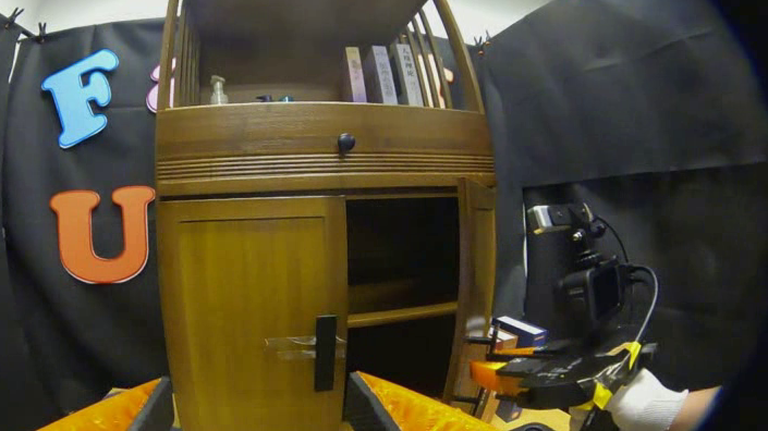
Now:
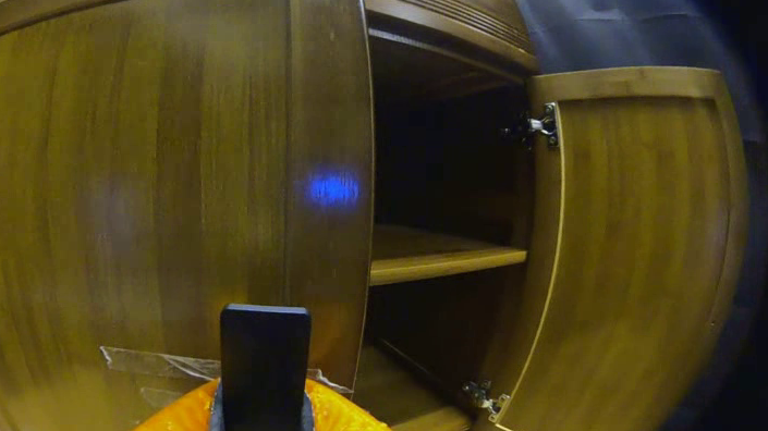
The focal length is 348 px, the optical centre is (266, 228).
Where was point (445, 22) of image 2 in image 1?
[422, 176]
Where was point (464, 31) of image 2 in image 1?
[436, 177]
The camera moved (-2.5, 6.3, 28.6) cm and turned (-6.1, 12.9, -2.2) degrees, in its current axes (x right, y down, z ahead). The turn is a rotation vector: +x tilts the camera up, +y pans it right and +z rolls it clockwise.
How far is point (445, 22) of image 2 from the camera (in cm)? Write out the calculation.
In image 1: (422, 176)
Lens distortion: too large to triangulate
Depth by eye ≈ 21.6 cm
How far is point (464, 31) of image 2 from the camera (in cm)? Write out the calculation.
In image 1: (436, 177)
Lens distortion: too large to triangulate
Depth by eye ≈ 22.1 cm
